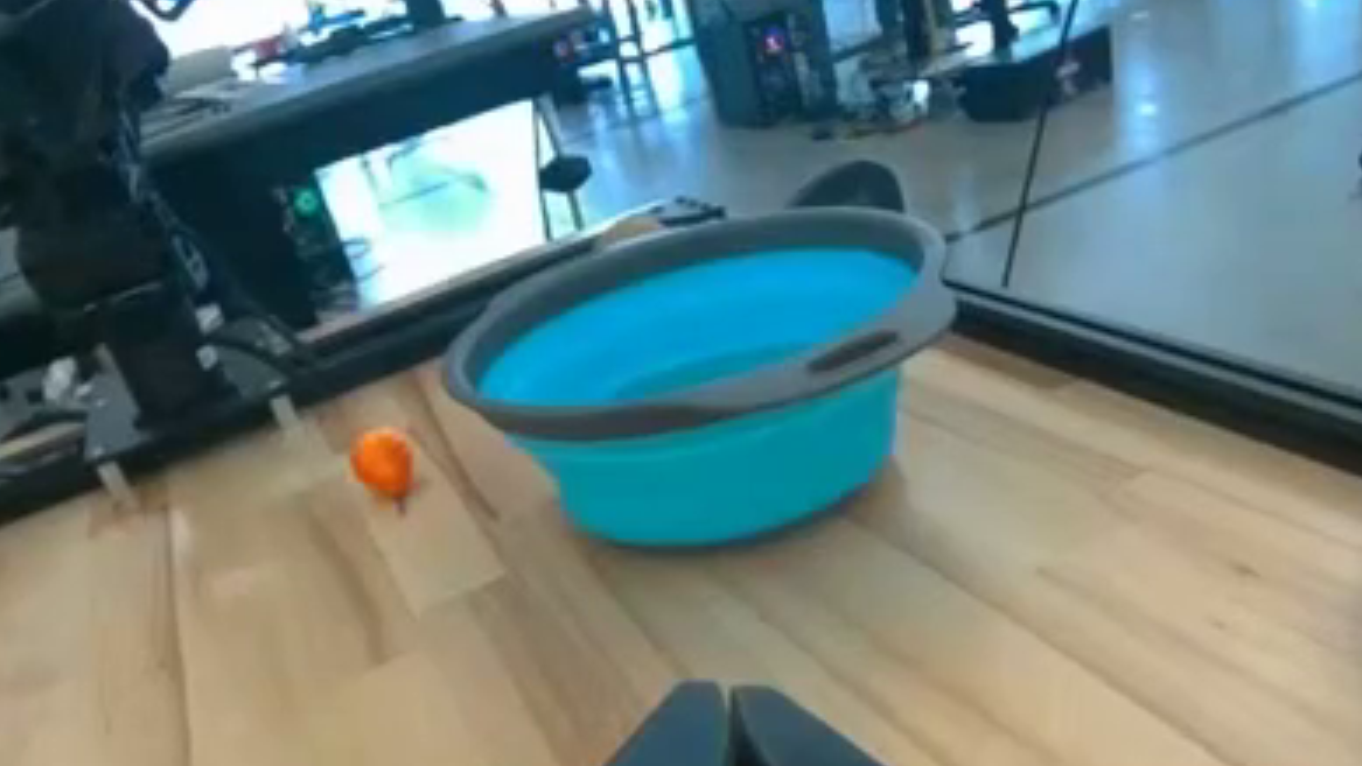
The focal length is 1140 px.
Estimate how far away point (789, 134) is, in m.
4.58
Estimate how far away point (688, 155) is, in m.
4.66
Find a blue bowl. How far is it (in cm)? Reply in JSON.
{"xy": [600, 365], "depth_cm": 50.1}
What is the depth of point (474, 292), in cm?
78.2
